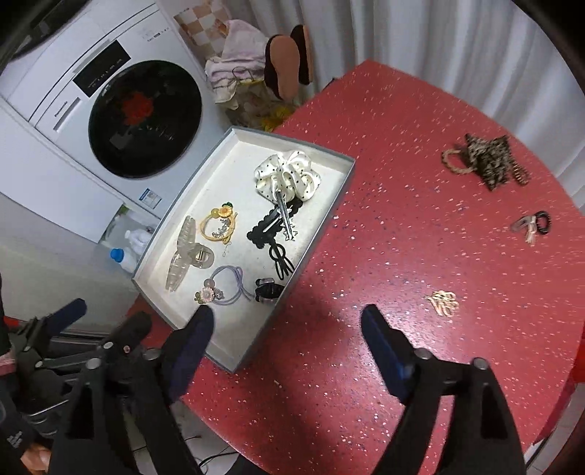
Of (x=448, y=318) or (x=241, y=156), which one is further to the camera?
(x=241, y=156)

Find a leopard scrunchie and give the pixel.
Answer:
[486,160]

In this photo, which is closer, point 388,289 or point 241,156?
point 388,289

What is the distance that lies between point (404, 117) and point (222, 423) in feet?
1.801

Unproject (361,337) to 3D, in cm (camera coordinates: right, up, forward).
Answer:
(8.2, -9.6, 22.7)

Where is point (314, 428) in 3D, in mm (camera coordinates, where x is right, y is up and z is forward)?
(33, -209, 202)

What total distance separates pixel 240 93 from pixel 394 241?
1.019 m

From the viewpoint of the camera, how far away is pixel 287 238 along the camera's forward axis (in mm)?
274

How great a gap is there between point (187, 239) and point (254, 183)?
12.3cm

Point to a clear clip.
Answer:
(532,223)

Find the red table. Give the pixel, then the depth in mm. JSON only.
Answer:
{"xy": [384, 182], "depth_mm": 276}

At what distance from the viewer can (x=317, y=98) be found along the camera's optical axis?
351 mm

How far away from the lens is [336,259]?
0.260 m

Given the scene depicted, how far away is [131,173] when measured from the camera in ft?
2.348

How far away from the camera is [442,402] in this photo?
175 millimetres

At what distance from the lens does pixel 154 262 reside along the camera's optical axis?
0.306 metres

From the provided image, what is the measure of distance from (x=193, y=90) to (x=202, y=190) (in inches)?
27.48

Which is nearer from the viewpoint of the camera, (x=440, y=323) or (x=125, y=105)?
(x=440, y=323)

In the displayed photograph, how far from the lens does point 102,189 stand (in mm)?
653

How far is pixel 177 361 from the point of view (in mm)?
70
